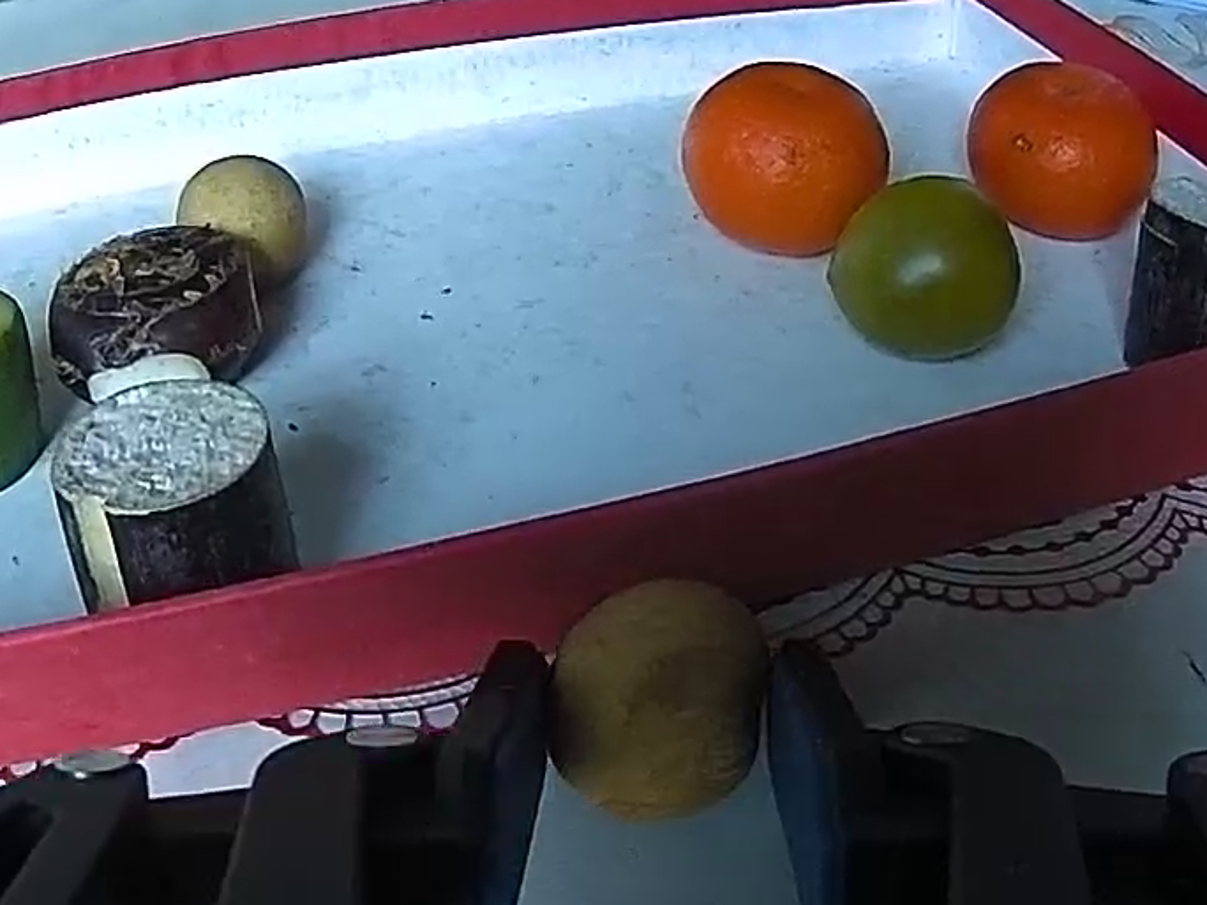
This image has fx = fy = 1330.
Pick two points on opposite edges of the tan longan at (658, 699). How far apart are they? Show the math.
Real size ~ 2.9 cm
Edge pixels: (650, 823), (666, 579)
Size in the image = sqrt((666 - 650)**2 + (823 - 579)**2) = 245 px
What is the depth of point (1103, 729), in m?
0.17
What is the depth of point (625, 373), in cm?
24.6
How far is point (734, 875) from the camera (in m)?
0.16
